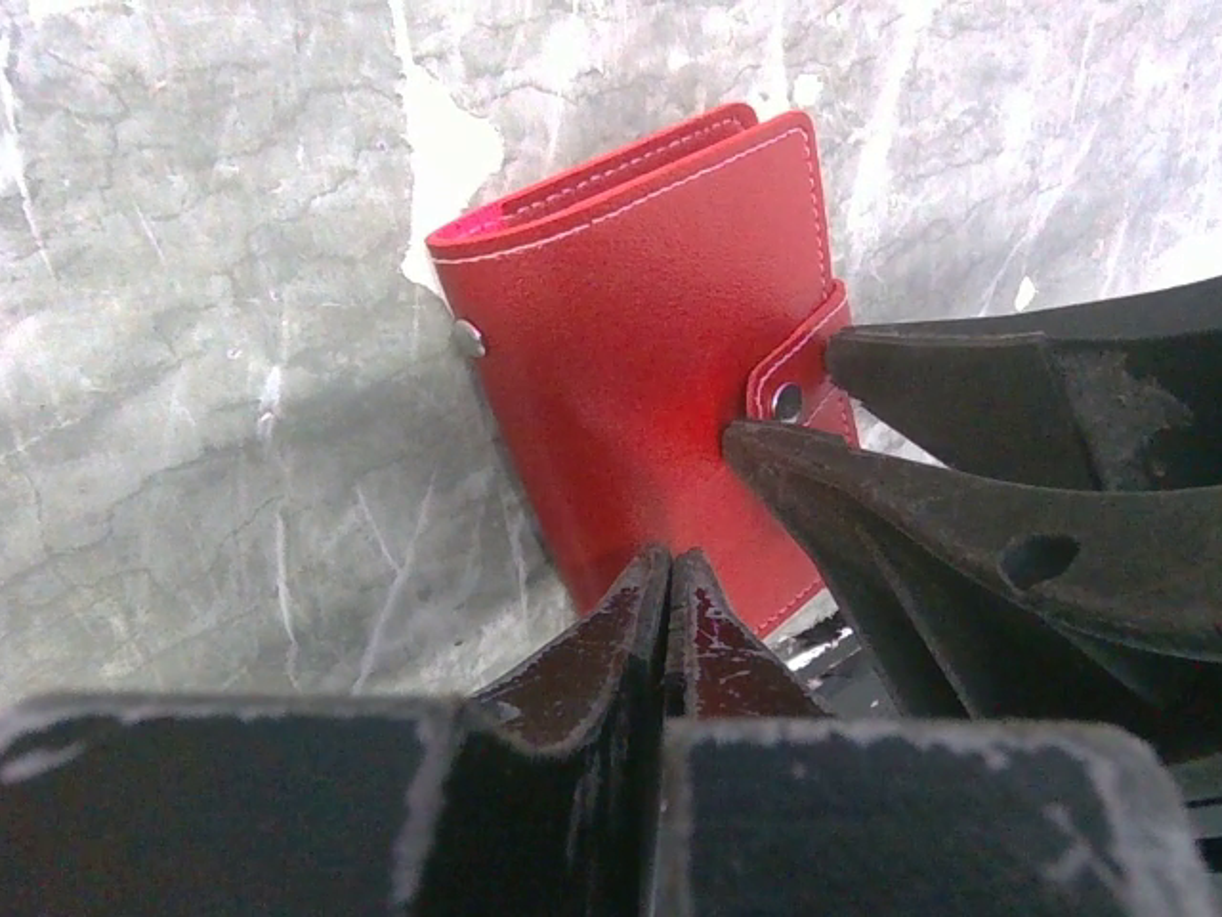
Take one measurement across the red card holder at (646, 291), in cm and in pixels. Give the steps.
Physical span ≈ 6.9 cm
Edge pixels: (511, 461), (826, 337)
Span in pixels = √((826 - 511)² + (461 - 337)²) = 339 px
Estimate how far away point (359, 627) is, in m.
0.145
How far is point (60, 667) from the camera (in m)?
0.118
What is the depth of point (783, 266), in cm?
16.2
